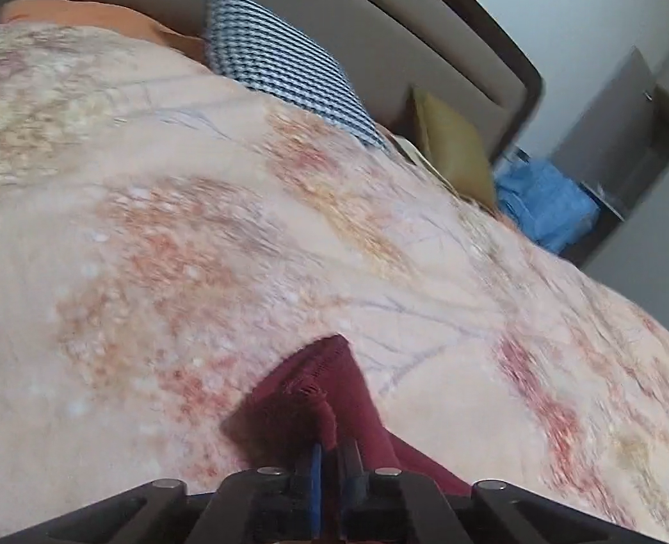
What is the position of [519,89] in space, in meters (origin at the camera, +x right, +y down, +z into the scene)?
(0.753, -0.771, 1.772)

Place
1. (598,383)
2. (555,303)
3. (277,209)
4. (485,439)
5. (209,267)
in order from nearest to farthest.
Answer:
(209,267) → (485,439) → (277,209) → (598,383) → (555,303)

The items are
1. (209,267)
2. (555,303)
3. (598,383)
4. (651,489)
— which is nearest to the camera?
(209,267)

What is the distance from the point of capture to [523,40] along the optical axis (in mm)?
1879

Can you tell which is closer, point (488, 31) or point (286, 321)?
point (286, 321)

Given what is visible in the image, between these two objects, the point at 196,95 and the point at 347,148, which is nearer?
the point at 196,95

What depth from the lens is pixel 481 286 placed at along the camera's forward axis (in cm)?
54.2

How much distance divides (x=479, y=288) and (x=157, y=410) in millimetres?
436

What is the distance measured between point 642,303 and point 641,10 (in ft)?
5.64

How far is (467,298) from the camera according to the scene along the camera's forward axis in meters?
0.48

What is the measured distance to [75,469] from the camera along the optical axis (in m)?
0.13

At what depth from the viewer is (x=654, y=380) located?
3.279 ft

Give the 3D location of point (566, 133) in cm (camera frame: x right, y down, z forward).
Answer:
(133.7, -84.1, 248.1)

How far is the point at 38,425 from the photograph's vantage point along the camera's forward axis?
134 millimetres

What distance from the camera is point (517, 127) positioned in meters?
1.90

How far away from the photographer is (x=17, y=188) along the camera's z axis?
214 mm

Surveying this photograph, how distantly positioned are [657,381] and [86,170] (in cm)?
129.0

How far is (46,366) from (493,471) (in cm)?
25.1

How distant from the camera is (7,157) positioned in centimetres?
22.9

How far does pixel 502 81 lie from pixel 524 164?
0.87 metres

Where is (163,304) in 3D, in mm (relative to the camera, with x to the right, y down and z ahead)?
(-77, 13, 206)

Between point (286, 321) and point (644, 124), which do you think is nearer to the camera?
point (286, 321)

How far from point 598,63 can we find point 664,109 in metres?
0.89
